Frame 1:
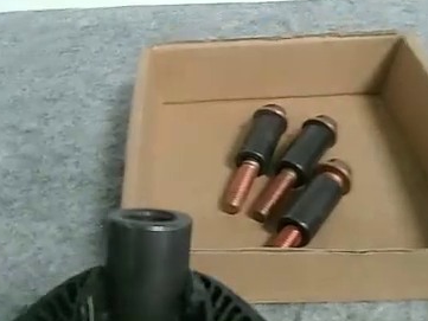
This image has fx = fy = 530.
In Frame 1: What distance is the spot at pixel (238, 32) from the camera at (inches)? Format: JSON {"estimate_in": 16.3}
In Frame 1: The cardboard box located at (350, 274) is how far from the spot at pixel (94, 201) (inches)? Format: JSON {"estimate_in": 5.3}
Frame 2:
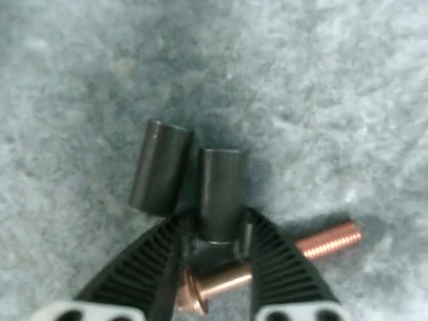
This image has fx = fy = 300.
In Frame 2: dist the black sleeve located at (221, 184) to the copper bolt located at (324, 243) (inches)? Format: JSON {"estimate_in": 1.8}
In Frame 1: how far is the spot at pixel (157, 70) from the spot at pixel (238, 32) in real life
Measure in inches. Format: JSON {"estimate_in": 4.4}
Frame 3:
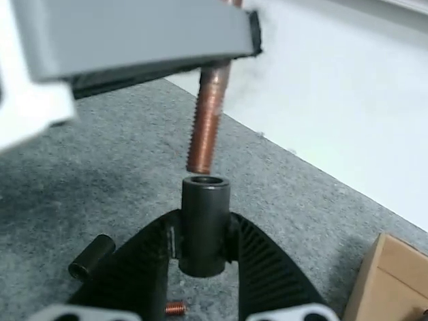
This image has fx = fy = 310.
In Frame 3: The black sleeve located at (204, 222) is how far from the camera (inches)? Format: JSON {"estimate_in": 4.7}
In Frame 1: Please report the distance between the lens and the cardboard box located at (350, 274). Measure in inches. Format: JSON {"estimate_in": 8.6}
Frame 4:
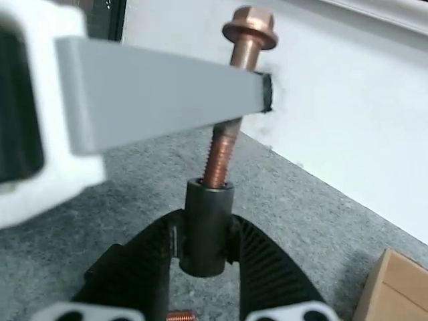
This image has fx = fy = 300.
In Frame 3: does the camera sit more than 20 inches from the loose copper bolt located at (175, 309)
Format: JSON {"estimate": false}
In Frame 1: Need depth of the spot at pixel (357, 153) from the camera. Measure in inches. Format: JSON {"estimate_in": 12.1}
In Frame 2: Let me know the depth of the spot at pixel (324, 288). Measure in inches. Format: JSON {"estimate_in": 3.2}
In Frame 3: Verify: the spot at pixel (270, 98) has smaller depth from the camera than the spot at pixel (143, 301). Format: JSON {"estimate": false}
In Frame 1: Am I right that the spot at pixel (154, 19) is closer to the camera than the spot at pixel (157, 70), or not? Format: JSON {"estimate": false}
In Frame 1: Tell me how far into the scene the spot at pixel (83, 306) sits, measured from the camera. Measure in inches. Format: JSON {"estimate_in": 4.2}
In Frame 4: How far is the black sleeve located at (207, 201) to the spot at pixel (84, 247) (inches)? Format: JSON {"estimate_in": 7.6}
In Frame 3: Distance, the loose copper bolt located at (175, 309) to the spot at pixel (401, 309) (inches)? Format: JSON {"estimate_in": 8.6}
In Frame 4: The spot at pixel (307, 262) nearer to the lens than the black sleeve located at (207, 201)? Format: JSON {"estimate": false}
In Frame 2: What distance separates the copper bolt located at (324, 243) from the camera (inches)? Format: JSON {"estimate_in": 4.6}
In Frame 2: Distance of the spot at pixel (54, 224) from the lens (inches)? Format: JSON {"estimate_in": 5.1}
